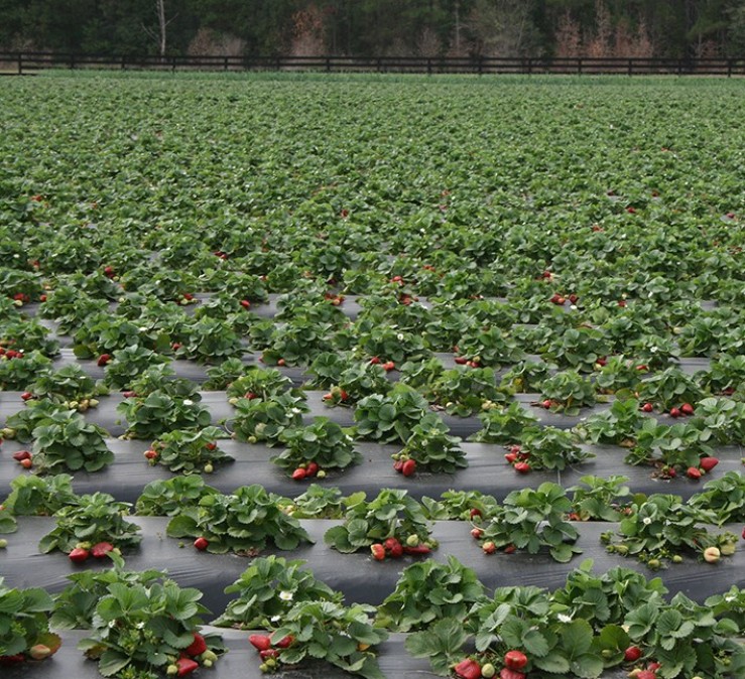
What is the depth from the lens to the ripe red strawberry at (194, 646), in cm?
383.0
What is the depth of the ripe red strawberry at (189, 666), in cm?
374.8
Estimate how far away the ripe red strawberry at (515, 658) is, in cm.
365.8
